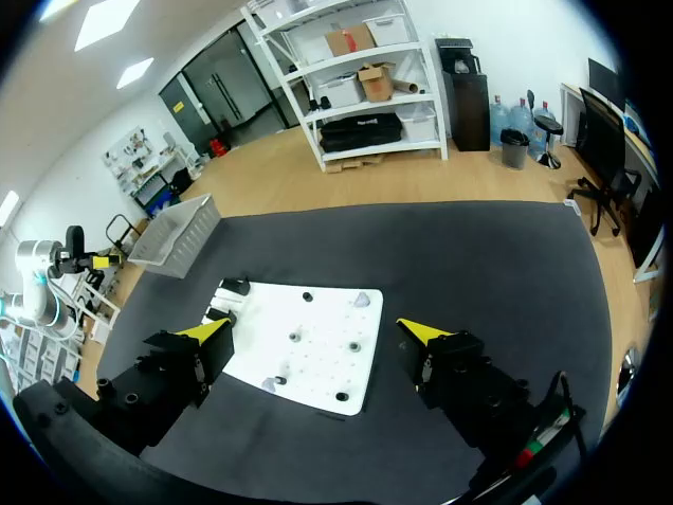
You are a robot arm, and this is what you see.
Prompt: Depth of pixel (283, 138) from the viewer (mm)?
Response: 3205mm

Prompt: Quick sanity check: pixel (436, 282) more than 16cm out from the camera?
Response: Yes

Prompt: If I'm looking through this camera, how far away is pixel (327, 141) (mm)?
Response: 1861mm

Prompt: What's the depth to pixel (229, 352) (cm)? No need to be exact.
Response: 10cm

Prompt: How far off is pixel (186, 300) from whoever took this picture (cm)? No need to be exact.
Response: 40cm

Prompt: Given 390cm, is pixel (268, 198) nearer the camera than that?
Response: Yes

